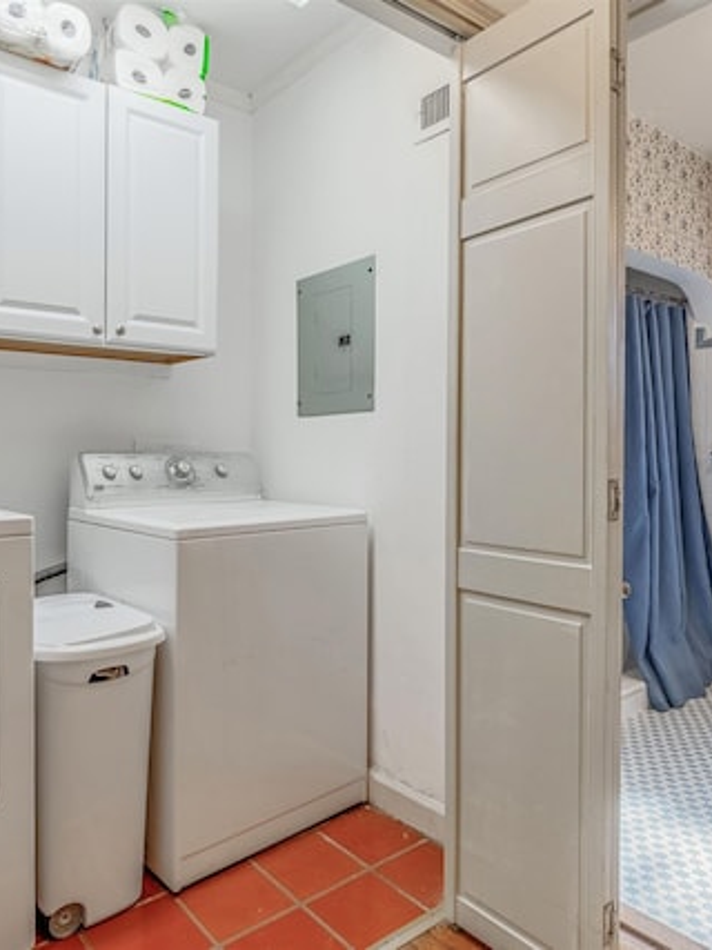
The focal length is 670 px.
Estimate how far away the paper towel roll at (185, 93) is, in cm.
213.1
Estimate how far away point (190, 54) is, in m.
2.119
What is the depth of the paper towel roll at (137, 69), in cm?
203.7
